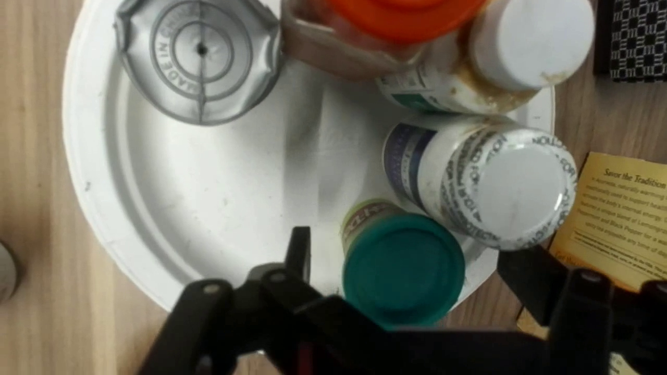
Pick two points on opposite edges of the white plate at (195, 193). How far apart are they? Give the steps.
Real size ≈ 12.7 cm
Edges: (64, 128), (341, 220)
Apparent size = √((341 − 64)² + (220 − 128)²) = 292 px
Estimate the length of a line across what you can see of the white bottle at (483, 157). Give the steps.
Real size ≈ 4.0 cm
Edges: (457, 231), (499, 117)
Apparent size = √((499 − 457)² + (231 − 117)²) = 121 px
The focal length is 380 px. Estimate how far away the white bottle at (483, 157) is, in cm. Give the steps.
Depth = focal length × real size ÷ apparent size = 380 × 4.0 ÷ 121 = 12.6 cm
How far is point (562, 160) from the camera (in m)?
0.116
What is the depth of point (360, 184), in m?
0.195
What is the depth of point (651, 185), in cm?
17.3
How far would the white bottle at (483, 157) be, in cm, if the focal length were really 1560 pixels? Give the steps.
Depth = focal length × real size ÷ apparent size = 1560 × 4.0 ÷ 121 = 51.6 cm
